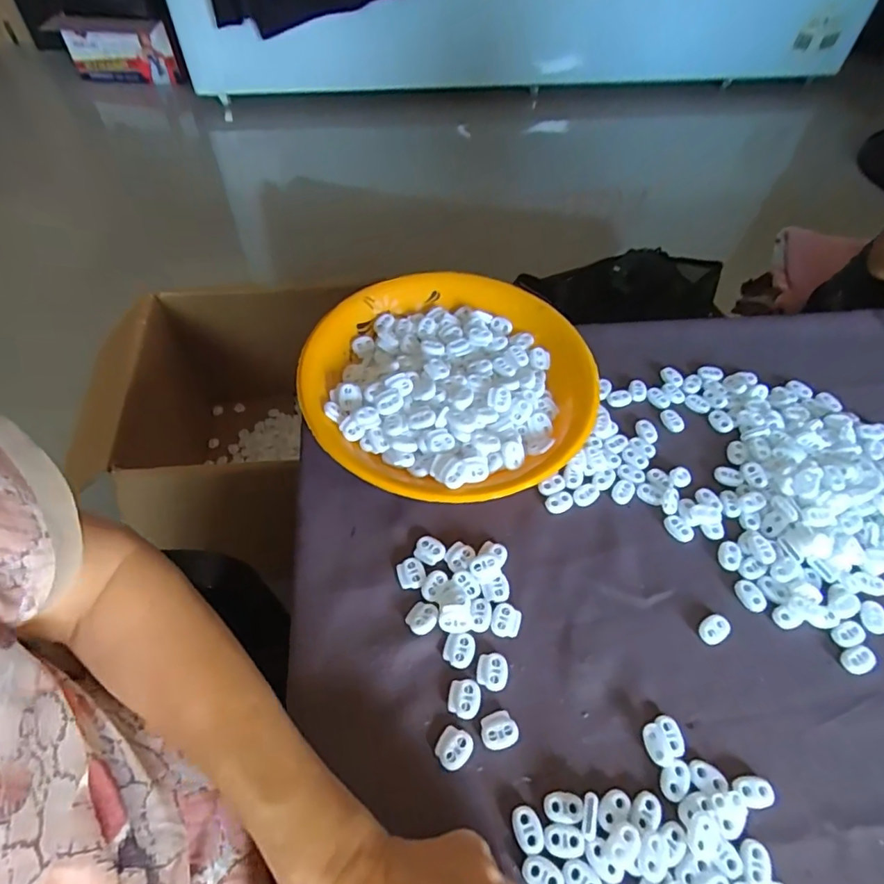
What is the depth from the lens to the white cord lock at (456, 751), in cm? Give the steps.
Edges: (464, 730), (443, 768)
Real span across the view ≈ 2.6 cm
Span in the image = √((464 - 443)² + (768 - 730)²) = 43 px
Focal length ≈ 540 px
Depth = focal length · real span / span in the image = 540 · 2.6 / 43 = 32.7 cm
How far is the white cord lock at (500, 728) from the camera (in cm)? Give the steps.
Edges: (500, 710), (499, 750)
Real span across the view ≈ 2.5 cm
Span in the image = √((500 - 499)² + (750 - 710)²) = 40 px
Depth = focal length · real span / span in the image = 540 · 2.5 / 40 = 33.8 cm
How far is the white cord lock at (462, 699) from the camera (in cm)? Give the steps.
Edges: (465, 678), (465, 720)
Real span across the view ≈ 2.6 cm
Span in the image = 720 - 678 = 42 px
Depth = focal length · real span / span in the image = 540 · 2.6 / 42 = 33.4 cm
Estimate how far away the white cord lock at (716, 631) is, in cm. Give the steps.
Edges: (697, 629), (731, 629)
Real span across the view ≈ 2.3 cm
Span in the image = 731 - 697 = 34 px
Depth = focal length · real span / span in the image = 540 · 2.3 / 34 = 36.5 cm
